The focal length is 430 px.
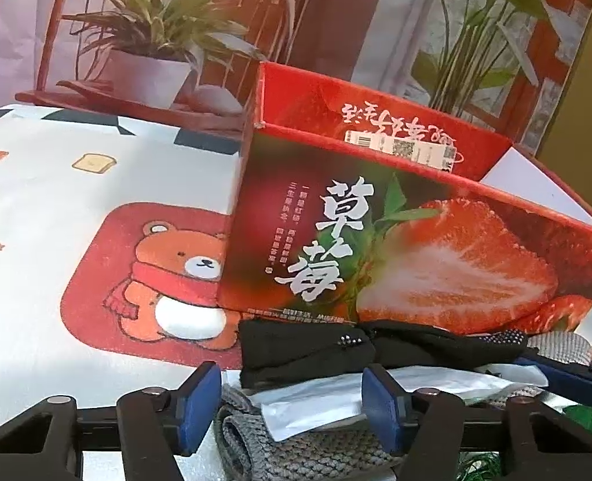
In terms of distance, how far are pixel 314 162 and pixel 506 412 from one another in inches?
6.52

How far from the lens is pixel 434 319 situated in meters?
0.288

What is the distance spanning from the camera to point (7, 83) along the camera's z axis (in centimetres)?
60.5

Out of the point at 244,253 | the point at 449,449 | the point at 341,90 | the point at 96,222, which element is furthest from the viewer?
the point at 341,90

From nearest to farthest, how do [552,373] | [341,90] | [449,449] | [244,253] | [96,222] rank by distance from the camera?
[449,449]
[552,373]
[244,253]
[96,222]
[341,90]

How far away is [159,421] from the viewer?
83mm

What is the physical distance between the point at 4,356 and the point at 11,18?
65.1 centimetres

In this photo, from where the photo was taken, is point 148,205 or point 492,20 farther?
point 492,20

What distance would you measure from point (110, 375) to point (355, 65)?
1.948 ft

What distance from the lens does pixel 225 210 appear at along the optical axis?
1.270 ft

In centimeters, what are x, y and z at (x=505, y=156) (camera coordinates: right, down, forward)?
(23.9, -9.9, 44.7)

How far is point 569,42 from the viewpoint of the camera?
23.64 inches

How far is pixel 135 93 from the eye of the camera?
64.7 centimetres

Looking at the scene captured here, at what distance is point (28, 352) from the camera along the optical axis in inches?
7.90

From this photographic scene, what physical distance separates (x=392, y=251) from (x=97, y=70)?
0.602 metres

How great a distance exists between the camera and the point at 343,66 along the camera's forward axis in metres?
0.647

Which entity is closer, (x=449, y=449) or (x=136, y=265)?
(x=449, y=449)

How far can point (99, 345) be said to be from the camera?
223 millimetres

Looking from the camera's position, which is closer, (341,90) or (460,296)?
(460,296)

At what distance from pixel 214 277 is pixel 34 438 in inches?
8.98

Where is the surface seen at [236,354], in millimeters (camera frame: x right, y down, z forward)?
(-35, 67, 249)

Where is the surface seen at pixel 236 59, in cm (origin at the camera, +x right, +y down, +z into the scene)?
(-9.3, -28.4, 63.2)

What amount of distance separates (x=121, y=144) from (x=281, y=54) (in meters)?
0.308
